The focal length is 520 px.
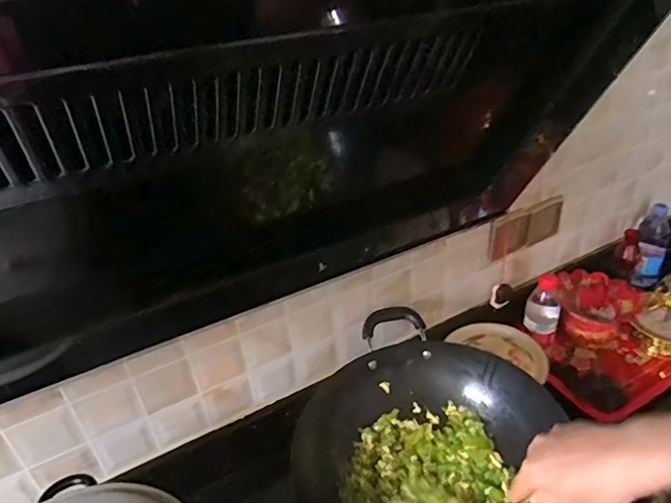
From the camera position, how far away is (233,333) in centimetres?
74.6

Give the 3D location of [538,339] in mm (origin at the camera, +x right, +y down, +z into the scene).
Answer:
(399, 173, 993)

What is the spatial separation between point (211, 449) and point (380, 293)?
1.196ft

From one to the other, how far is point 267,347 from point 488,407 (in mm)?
344

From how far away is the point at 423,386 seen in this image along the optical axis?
0.81 meters

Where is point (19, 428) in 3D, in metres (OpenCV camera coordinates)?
(-0.385, 0.217, 0.656)

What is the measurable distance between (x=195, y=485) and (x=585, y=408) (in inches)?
26.03

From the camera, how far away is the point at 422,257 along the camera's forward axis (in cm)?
86.2

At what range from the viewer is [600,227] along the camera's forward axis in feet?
3.66

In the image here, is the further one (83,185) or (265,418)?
(265,418)

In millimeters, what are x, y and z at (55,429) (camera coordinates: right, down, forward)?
(-356, 227, 681)

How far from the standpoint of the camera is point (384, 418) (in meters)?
0.79

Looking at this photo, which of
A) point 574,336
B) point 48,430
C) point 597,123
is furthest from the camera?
point 574,336

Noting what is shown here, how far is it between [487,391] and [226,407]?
0.40m

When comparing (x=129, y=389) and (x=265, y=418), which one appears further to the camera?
(x=265, y=418)

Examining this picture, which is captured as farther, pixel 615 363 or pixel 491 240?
pixel 615 363

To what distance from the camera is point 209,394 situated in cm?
77.7

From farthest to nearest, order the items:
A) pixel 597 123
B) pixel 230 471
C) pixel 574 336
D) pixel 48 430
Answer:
pixel 574 336
pixel 597 123
pixel 230 471
pixel 48 430

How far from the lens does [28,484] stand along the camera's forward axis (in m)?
0.70

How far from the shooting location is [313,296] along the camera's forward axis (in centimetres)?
79.8

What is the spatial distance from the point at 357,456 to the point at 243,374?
0.687ft

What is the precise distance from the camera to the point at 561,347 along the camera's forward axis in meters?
1.02

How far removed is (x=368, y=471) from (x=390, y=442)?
0.06m
